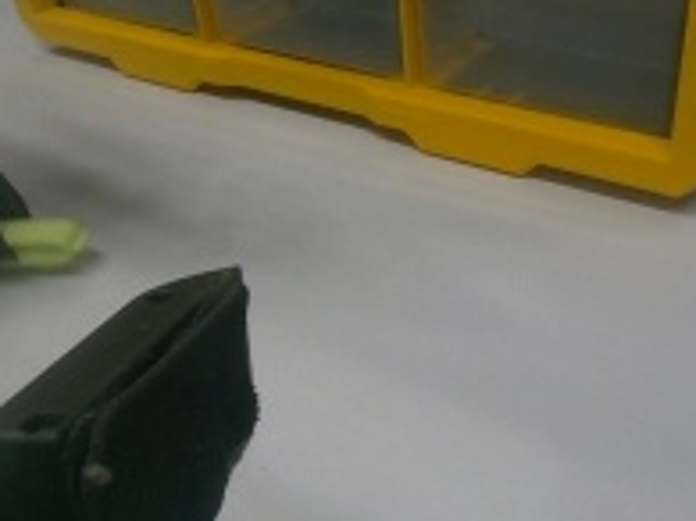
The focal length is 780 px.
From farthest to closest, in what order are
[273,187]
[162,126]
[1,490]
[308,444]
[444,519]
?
[162,126], [273,187], [308,444], [444,519], [1,490]

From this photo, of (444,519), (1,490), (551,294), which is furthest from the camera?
(551,294)

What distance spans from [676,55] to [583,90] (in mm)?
41

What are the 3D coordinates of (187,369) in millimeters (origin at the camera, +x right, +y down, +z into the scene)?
(-15, 11, 81)

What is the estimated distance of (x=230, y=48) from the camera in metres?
0.400

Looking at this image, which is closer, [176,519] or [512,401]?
[176,519]

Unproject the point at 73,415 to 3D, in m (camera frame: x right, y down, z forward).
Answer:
(-0.022, 0.013, 0.067)

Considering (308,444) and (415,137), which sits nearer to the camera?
(308,444)

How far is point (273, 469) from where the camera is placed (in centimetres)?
21.2

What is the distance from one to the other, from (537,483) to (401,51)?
0.675 ft

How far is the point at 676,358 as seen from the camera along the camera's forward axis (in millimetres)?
222

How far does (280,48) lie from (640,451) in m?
0.263

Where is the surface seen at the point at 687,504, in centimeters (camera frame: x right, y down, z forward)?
(8.5, 6.2, 18.2)

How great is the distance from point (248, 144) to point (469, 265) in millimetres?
140

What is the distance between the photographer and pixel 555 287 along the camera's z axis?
0.257 m

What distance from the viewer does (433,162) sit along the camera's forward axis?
0.336 meters

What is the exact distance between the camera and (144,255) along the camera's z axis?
0.993 ft

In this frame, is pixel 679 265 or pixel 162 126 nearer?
pixel 679 265

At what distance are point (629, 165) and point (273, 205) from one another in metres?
0.141

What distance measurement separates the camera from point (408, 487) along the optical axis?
0.200 m

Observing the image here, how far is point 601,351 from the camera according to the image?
230mm

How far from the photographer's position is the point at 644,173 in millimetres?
279

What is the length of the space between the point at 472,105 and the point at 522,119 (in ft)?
0.079
